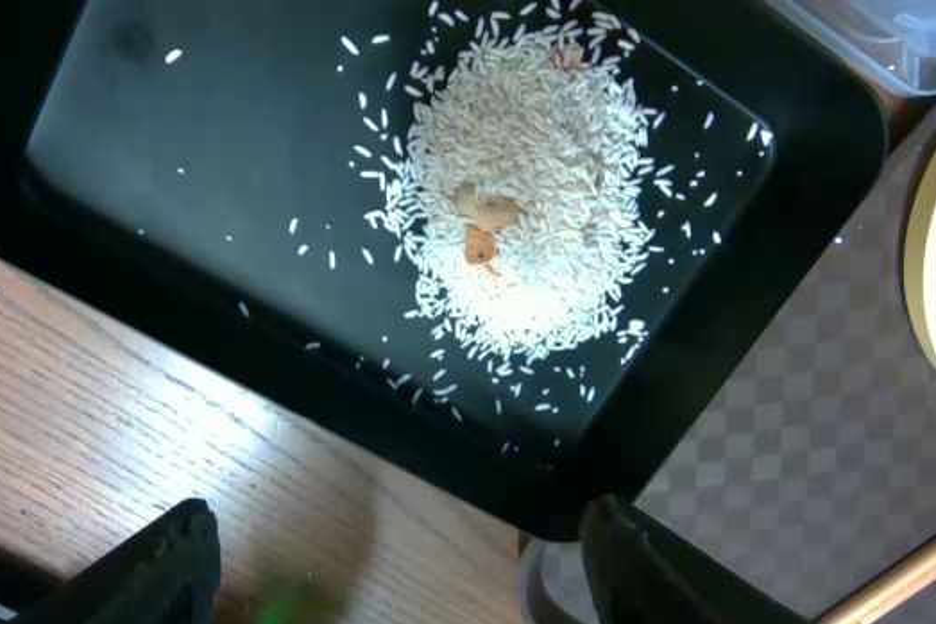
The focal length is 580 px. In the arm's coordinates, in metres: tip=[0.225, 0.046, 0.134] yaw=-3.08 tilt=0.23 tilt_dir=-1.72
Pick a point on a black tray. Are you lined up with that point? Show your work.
Black tray: pixel (52, 149)
Spot straight below the gripper: (377, 324)
Gap right in the picture ≈ -0.120 m
Gap up in the picture ≈ 0.067 m
Picture right, in the arm's axes = (cos(yaw), sin(yaw)) = (cos(-3.08), sin(-3.08)) = (-0.998, -0.062)
Picture up, in the arm's axes = (-sin(yaw), cos(yaw)) = (0.062, -0.998)
Move = gap right × picture right + gap up × picture up = -0.120 × (-0.998, -0.062) + 0.067 × (0.062, -0.998) = (0.124, -0.059) m
New position = tip + move = (0.225, 0.046) + (0.124, -0.059) = (0.349, -0.013) m
Length of the move = √(0.124² + (-0.059)²) = 0.137 m
Lined up (within 0.02 m)? 0.137 ≥ 0.02, so no
